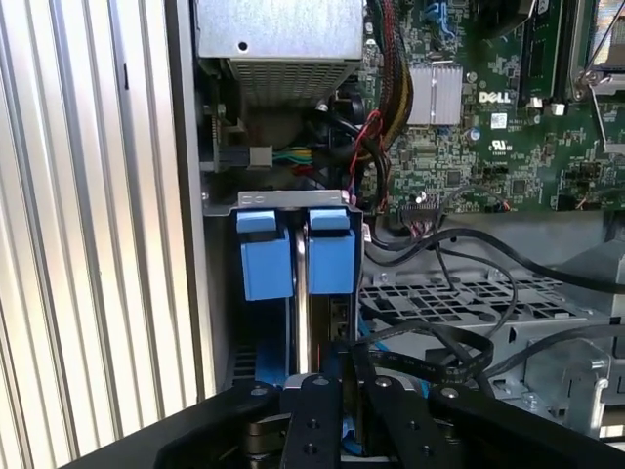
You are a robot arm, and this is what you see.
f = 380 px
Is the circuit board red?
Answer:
No, the circuit board is green.
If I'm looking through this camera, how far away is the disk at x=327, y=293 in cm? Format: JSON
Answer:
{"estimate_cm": 18}
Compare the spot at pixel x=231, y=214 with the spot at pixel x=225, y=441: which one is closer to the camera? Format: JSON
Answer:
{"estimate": "spot at pixel x=225, y=441"}
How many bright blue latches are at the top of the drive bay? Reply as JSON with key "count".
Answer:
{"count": 2}
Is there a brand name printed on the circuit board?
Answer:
Yes, it says DELL.
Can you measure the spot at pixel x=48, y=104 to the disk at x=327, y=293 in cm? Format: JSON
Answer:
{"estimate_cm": 27}
